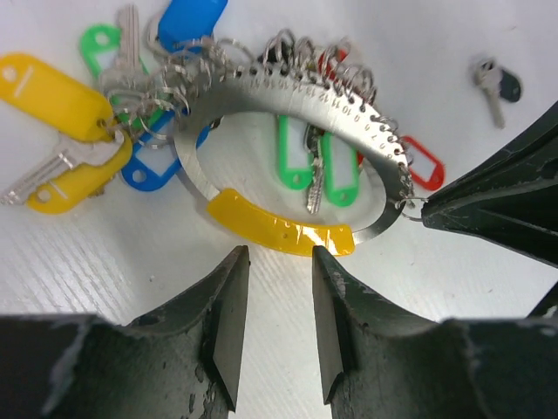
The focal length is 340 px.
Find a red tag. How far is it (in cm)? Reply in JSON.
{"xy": [427, 169], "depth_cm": 23.0}
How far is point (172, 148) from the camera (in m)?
0.164
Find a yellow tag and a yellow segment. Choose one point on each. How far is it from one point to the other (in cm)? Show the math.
Yellow tag: pixel (57, 196), depth ≈ 14.3 cm
Yellow segment: pixel (266, 229), depth ≈ 16.8 cm
Gap in the image plane ≈ 8.9 cm
Depth gap = 16.8 - 14.3 = 2.5 cm
Total distance = sqrt(gap in the image plane^2 + depth gap^2) = sqrt(8.9^2 + 2.5^2) = 9.2 cm
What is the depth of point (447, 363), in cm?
3.4
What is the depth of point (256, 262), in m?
0.181
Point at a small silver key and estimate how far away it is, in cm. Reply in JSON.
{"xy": [71, 153], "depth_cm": 14.6}
